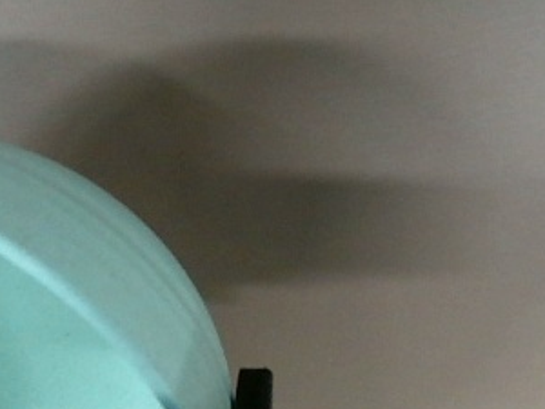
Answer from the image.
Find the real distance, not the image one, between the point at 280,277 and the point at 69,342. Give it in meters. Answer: 0.062 meters
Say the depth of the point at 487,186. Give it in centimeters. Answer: 18.4 centimeters
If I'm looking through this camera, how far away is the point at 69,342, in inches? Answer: 7.4 inches
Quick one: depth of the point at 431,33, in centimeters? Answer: 16.5 centimeters
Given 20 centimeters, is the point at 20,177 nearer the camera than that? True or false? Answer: True
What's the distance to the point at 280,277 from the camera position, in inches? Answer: 8.4 inches
